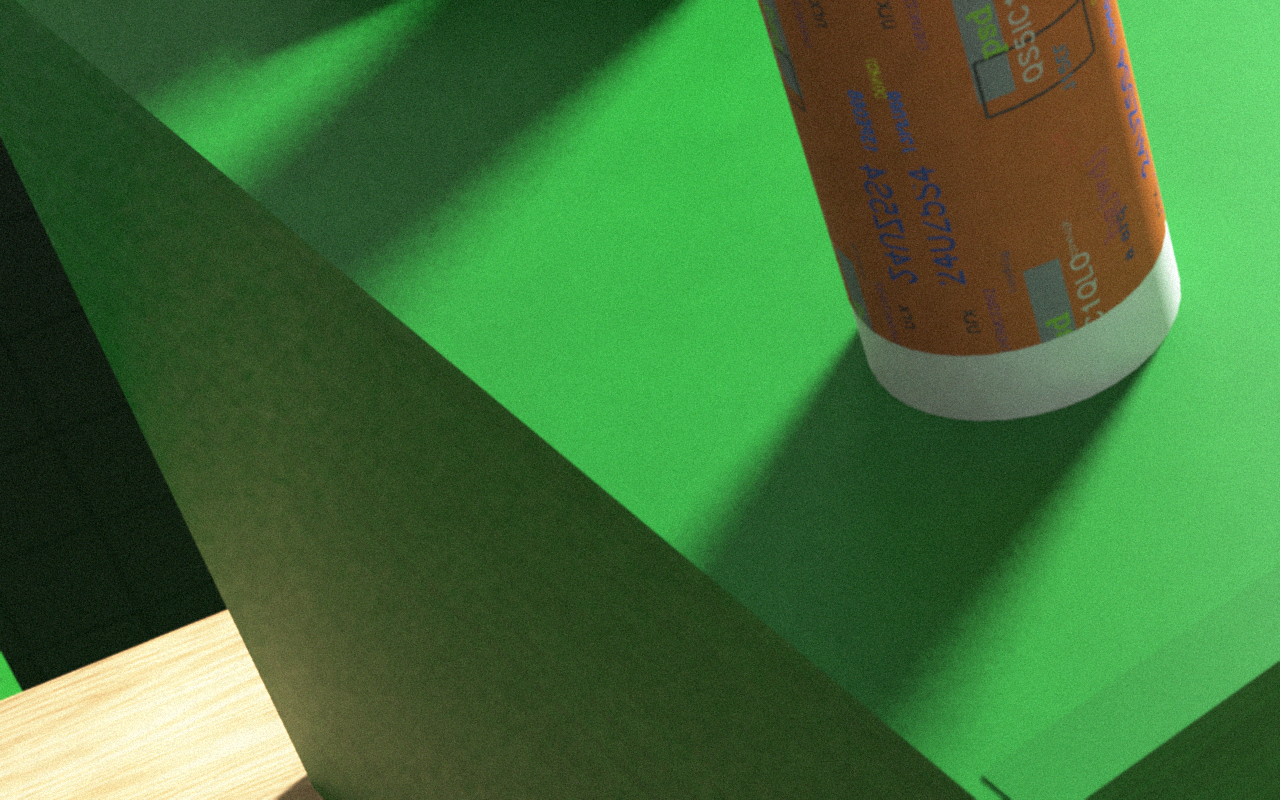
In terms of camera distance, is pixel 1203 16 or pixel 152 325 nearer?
pixel 1203 16

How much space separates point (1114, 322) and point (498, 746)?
0.270 meters

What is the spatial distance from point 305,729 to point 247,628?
1.47 inches

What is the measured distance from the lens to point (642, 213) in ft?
2.208

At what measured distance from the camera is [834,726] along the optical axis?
1.863ft

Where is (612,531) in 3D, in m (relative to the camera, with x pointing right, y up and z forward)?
(-0.005, -0.024, 0.620)

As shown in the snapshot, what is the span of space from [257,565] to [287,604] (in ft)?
0.051

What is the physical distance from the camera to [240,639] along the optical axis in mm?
1159

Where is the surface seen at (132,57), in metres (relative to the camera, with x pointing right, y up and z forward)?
(-0.117, 0.079, 0.779)

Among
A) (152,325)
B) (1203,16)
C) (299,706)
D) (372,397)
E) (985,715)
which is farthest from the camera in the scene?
(299,706)

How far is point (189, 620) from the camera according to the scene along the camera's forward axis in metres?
1.612

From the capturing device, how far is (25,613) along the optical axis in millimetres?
1585

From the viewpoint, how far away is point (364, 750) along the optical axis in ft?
3.186

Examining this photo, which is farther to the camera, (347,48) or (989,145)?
(347,48)

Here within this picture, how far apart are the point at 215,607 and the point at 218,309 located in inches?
32.14

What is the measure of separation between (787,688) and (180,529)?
1031 mm

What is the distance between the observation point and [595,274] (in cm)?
66.1

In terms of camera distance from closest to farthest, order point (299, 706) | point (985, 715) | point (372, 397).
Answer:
point (985, 715) → point (372, 397) → point (299, 706)

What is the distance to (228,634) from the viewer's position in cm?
116.3

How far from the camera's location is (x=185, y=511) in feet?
3.315

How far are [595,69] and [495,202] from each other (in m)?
0.046

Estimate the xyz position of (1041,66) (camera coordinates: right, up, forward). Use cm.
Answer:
(6.5, 5.4, 55.2)
